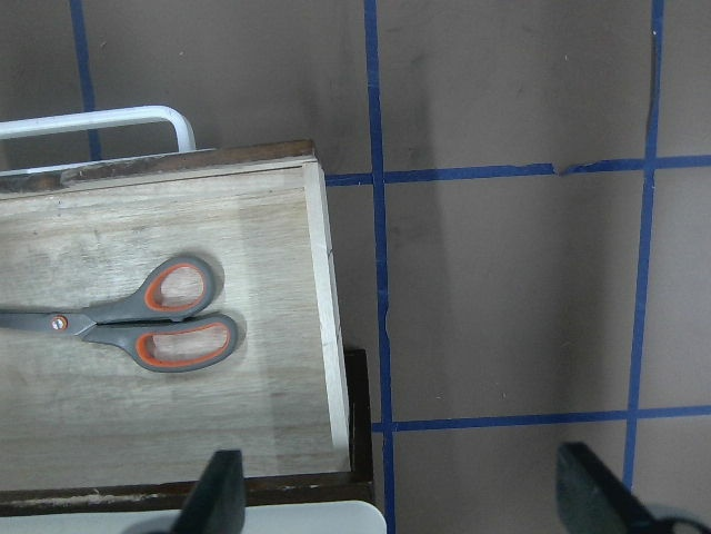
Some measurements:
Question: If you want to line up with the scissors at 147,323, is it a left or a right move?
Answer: Left.

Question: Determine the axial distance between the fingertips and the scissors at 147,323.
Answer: 7.9 in.

